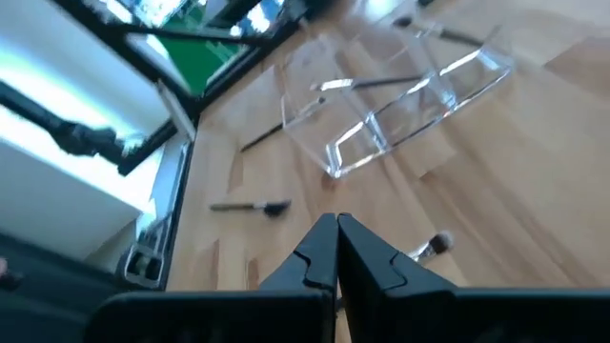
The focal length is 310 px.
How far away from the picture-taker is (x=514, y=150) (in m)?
0.21

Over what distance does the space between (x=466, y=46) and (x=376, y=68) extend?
0.10m

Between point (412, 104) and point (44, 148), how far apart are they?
2517 millimetres

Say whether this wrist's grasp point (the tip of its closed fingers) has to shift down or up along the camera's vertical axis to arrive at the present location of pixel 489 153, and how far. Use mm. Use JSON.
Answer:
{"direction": "up", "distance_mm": 32}

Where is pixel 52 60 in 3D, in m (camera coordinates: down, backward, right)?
(-0.792, -2.166, -1.829)

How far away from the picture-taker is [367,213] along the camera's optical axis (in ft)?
0.85

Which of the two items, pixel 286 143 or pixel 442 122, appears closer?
pixel 442 122

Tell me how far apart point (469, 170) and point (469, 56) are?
130mm

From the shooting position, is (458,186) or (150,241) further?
(150,241)

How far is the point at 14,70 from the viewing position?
82.36 inches

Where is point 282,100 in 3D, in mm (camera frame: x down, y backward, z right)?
(-112, -482, -44)

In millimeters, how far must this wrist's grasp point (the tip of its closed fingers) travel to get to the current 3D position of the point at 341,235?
22

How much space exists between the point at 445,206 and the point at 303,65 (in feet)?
1.21

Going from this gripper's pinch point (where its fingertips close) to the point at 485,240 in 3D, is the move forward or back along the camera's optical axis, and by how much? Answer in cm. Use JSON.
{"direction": "forward", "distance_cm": 8.2}

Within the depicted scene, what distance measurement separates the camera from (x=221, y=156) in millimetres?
504

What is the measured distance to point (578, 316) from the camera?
35 mm

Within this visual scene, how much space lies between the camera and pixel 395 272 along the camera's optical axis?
2.58 inches

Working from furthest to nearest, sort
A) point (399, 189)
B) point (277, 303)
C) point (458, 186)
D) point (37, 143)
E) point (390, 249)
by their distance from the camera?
1. point (37, 143)
2. point (399, 189)
3. point (458, 186)
4. point (390, 249)
5. point (277, 303)

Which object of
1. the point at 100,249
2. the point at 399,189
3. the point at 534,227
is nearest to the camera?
the point at 534,227

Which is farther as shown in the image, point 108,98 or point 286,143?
point 108,98

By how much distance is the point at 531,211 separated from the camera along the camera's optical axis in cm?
18.5

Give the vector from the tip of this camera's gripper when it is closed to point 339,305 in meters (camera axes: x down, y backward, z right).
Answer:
(0.079, -0.117, 0.011)

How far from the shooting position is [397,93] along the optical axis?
0.32 m

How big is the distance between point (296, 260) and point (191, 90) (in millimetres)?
703

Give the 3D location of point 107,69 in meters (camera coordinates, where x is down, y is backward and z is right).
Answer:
(-0.782, -2.318, -1.544)

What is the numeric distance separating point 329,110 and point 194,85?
0.45 m

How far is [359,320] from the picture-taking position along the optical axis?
7.6 centimetres
